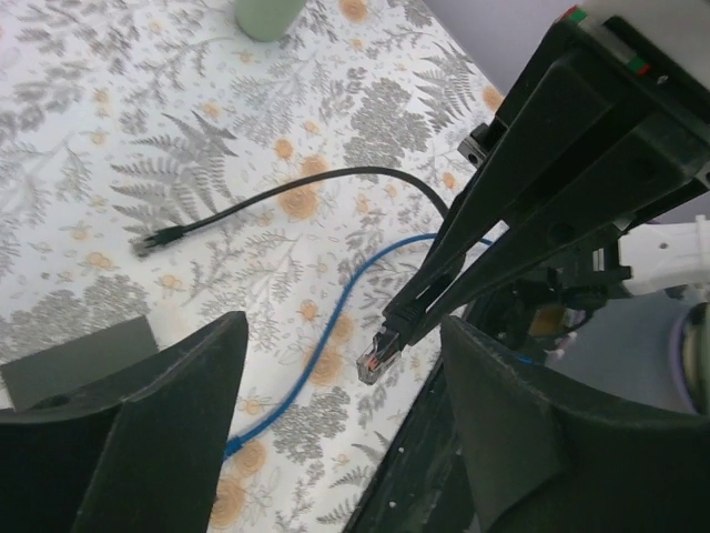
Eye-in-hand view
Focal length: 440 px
1. Who is nearer to the camera, pixel (325,239) or pixel (185,305)?
Pixel (185,305) is the nearer one.
2. Tell me the distance from the camera to pixel (275,140). (Unit: meters) No need to be exact.
It's roughly 0.46 meters from the lens.
3. Now determine: pixel (687,340) or pixel (518,127), which is farther from the camera?
Pixel (687,340) is the farther one.
4. From the camera, how far is pixel (285,72)? (Unit: meters) No need to be exact.
I'd estimate 0.48 meters.
5. How far does the camera sit from pixel (335,269)? (Unit: meters) No need to be exact.
Somewhere near 0.46 meters.
6. Find the distance between pixel (285,72) and pixel (185,305). (Unit: meters) No need to be exact.
About 0.28 meters.
7. Taking depth into account, what's the distance between pixel (335,269) and pixel (687,340)? (Unit: meters) No need to be exact.
The distance is about 0.61 meters.
